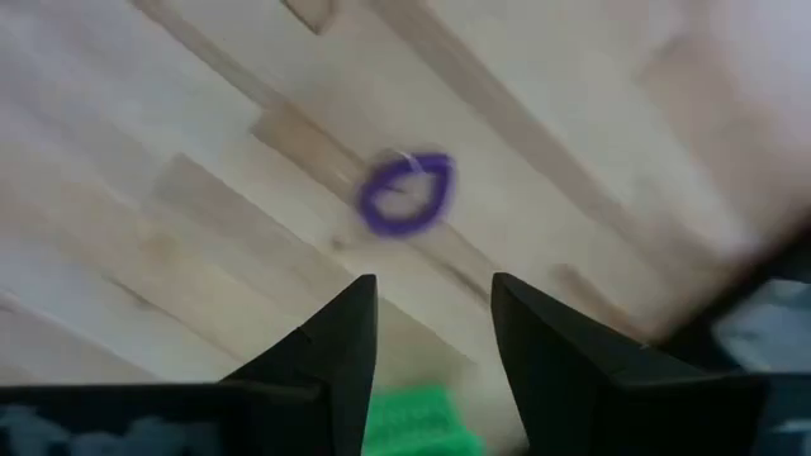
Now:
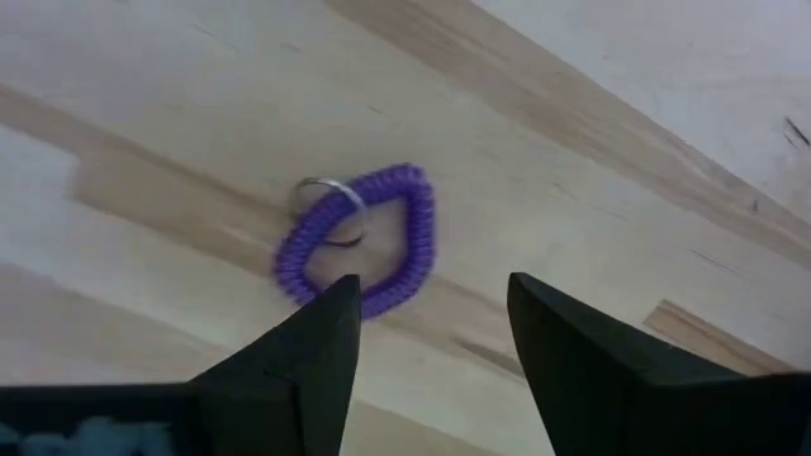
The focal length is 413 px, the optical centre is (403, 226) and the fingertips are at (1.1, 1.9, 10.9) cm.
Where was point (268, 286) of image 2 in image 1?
[348, 211]
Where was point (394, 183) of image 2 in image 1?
[437, 163]
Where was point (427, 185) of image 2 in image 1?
[455, 169]
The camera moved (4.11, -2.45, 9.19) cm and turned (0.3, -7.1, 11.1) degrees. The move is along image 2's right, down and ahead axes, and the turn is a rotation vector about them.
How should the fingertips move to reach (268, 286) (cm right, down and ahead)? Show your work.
Match in image 1: (348, 211)
Lens distortion: small
Without the rotation = (348, 211) rotated by (-0.3, 7.1, -11.1) degrees = (398, 219)
Parallax in x = 398 - 268 = 130 px
Pixels from centre = 398 - 403 = -5 px
Depth = (focal length × move right - pixels from centre × move ahead) / parallax = (413 × 4.11 - (-5) × 9.19) / 130 = (1697.43 - (-45.95)) / 130 = 1743.38 / 130 = 13.4 cm
Right of the camera = (x - centre x) × depth / focal length = (268 - 403) × 13.4 / 413 = -4.4 cm
Down from the camera = (y - centre y) × depth / focal length = (286 - 226) × 13.4 / 413 = 1.9 cm
From the fingertips = (right, down, depth) - fingertips = (-4.4, 1.9, 13.4) - (1.1, 1.9, 10.9) = (-5.5, 0.0, 2.5) cm
Between the fingers? no
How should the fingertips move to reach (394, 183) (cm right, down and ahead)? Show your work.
Match in image 1: (437, 163)
Lens distortion: small
Without the rotation = (437, 163) rotated by (-0.3, 7.1, -11.1) degrees = (476, 154)
Parallax in x = 476 - 394 = 82 px
Pixels from centre = 476 - 403 = 73 px
Depth = (focal length × move right - pixels from centre × move ahead) / parallax = (413 × 4.11 - 73 × 9.19) / 82 = (1697.43 - 670.87) / 82 = 1026.56 / 82 = 12.5 cm
Right of the camera = (x - centre x) × depth / focal length = (394 - 403) × 12.5 / 413 = -0.3 cm
Down from the camera = (y - centre y) × depth / focal length = (183 - 226) × 12.5 / 413 = -1.3 cm
From the fingertips = (right, down, depth) - fingertips = (-0.3, -1.3, 12.5) - (1.1, 1.9, 10.9) = (-1.4, -3.2, 1.6) cm
Between the fingers? no
